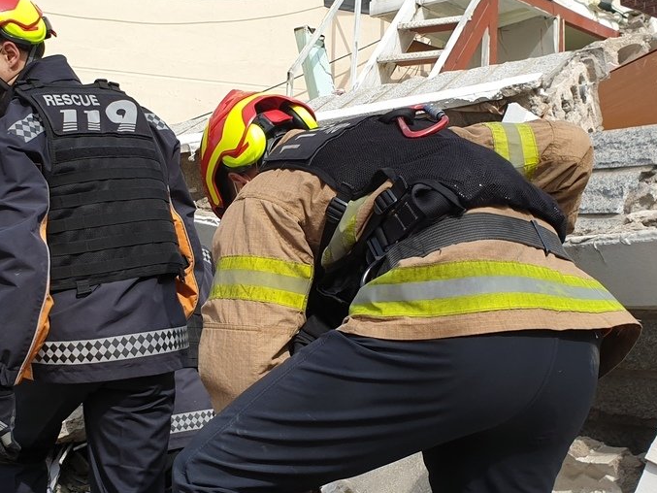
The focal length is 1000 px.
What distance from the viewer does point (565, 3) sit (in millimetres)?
9221

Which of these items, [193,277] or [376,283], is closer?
[376,283]

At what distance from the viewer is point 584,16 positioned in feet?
31.6

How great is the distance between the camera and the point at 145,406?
2.99 meters

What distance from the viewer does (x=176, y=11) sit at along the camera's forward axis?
26.8 ft

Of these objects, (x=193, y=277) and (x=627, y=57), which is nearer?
(x=193, y=277)

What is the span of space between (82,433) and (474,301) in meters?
2.90

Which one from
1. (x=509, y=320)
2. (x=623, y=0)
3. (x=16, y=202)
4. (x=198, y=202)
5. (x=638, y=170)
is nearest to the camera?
(x=509, y=320)

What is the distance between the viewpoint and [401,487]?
344cm

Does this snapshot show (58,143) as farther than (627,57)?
No

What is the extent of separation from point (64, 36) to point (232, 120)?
5123 mm

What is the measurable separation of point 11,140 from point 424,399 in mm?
1511

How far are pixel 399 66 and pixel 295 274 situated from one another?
6080mm

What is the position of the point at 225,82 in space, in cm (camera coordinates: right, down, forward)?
(-88, -140, 848)

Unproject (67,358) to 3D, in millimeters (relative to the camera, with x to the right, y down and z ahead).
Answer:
(-765, 329, 2875)

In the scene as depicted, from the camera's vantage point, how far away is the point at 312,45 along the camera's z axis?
758cm

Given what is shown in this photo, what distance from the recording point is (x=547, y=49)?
30.7 ft

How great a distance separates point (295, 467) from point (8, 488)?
66.2 inches

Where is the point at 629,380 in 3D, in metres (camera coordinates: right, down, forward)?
(0.97, 0.44, 3.35)

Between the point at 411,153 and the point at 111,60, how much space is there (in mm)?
5991

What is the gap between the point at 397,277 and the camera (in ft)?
6.68

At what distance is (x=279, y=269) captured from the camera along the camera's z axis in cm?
211

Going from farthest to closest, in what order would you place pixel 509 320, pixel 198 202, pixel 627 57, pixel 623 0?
1. pixel 623 0
2. pixel 627 57
3. pixel 198 202
4. pixel 509 320
